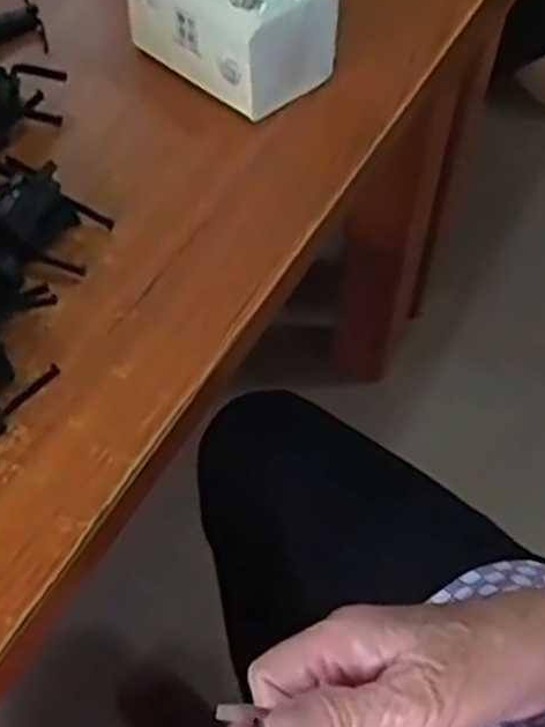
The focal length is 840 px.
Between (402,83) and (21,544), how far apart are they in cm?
44.5

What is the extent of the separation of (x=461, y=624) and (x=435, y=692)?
2.8 cm

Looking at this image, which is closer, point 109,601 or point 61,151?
point 61,151

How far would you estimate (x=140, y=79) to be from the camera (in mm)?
644

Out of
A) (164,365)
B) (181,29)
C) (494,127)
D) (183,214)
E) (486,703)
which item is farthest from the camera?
(494,127)

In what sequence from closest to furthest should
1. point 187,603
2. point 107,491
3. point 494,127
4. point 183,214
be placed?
point 107,491
point 183,214
point 187,603
point 494,127

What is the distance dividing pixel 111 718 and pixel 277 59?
2.243 ft

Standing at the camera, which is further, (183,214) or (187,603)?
(187,603)

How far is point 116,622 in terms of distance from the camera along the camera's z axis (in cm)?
96.1

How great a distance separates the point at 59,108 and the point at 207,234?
0.165m

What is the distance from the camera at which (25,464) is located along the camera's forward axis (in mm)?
420

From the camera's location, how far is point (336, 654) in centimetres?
31.9

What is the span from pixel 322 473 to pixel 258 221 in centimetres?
21.3

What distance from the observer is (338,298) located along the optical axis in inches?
46.93

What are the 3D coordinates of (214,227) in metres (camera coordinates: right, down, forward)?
(-0.037, -0.086, 0.535)

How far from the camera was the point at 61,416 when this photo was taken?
17.36 inches

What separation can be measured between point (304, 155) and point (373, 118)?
0.063 metres

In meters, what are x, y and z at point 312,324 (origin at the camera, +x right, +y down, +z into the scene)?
(0.057, -0.056, 1.210)

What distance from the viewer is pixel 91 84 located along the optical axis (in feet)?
2.058

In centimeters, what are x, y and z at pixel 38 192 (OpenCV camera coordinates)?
(-14.0, -10.2, 50.5)

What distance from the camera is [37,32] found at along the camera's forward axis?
2.198 feet

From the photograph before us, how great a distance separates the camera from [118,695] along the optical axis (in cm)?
90.4

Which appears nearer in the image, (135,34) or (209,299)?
(209,299)
